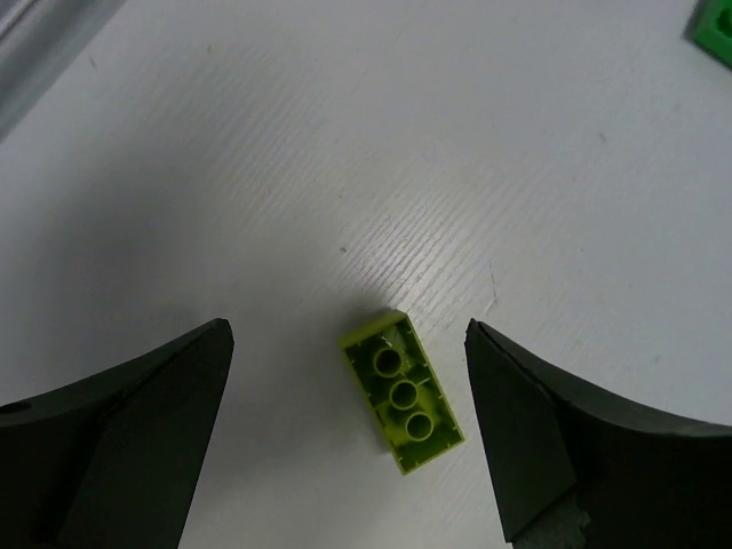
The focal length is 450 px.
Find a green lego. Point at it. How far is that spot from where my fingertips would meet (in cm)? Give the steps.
Where the fingertips would meet: pixel (347, 331), depth ≈ 14.9 cm
Green lego: pixel (384, 353), depth ≈ 19.3 cm
Ahead = object depth − fingertip depth = 19.3 − 14.9 = 4.4 cm
Right of the fingertips ≈ 1.4 cm
Down from the fingertips ≈ 1.5 cm
Distance = √(ahead² + right² + down²) = √(4.4² + 1.4² + 1.5²) = 4.9 cm
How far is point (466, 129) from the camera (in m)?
0.212
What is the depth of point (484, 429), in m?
0.127
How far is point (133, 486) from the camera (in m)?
0.087
